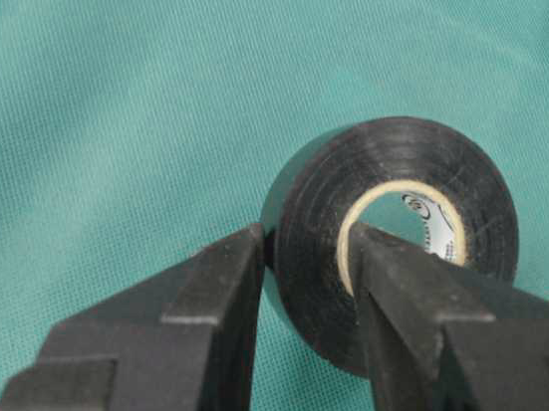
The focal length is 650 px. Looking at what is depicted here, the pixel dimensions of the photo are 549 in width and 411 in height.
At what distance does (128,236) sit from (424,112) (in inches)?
4.54

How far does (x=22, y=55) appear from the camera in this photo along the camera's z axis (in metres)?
0.213

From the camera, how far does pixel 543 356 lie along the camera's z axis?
0.251 feet

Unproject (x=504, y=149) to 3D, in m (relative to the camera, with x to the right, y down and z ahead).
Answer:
(0.085, -0.021, 0.241)

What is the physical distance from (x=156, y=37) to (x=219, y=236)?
0.073m

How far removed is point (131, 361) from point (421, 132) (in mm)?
107

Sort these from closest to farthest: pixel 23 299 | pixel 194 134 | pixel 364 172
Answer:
pixel 364 172 → pixel 23 299 → pixel 194 134

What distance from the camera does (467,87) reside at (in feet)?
0.802

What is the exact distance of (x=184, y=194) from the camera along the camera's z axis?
0.214 m

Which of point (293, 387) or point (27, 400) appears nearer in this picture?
point (27, 400)

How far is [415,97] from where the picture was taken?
0.239m

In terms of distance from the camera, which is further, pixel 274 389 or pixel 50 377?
pixel 274 389

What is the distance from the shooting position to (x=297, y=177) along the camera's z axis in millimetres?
156

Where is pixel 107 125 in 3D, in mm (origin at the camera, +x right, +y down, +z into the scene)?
(-55, -26, 214)

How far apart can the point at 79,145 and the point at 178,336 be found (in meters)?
0.146

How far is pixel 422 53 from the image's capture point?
0.801 ft

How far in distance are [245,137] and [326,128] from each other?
0.029 m

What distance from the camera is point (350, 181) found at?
0.158 metres

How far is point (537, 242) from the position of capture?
234mm

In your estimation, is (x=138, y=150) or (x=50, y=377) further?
(x=138, y=150)

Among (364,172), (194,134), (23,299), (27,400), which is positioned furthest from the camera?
(194,134)

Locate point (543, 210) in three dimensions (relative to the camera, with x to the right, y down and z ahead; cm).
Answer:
(9.8, 0.2, 23.7)
